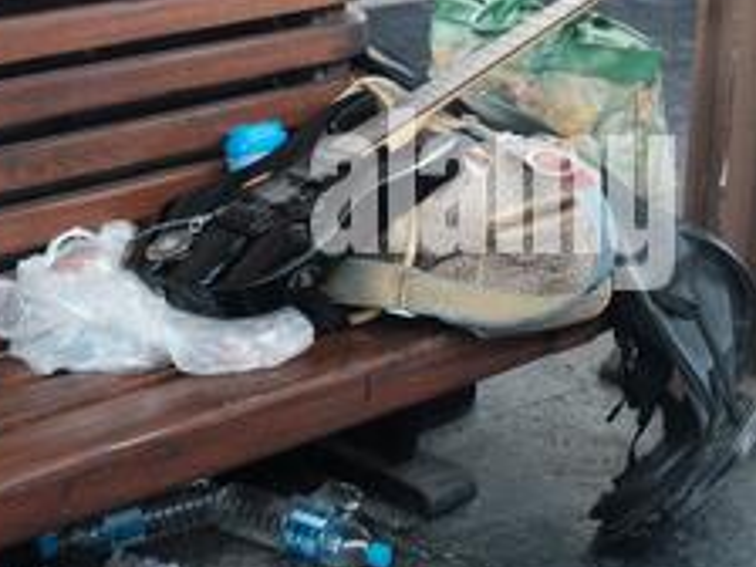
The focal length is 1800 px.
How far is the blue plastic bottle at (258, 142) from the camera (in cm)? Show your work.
Edge pixels: (222, 157), (286, 127)
Actual size ≈ 11.7 cm
Apparent size = √((286 − 222)² + (157 − 127)²) = 71 px
Distance = focal length × actual size / apparent size = 1800 × 11.7 / 71 = 296.6 cm
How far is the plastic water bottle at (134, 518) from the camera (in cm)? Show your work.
Edge pixels: (38, 556), (230, 492)
Actual size ≈ 33.0 cm
Apparent size = √((230 − 38)² + (556 − 492)²) = 202 px
Distance = focal length × actual size / apparent size = 1800 × 33.0 / 202 = 294.1 cm
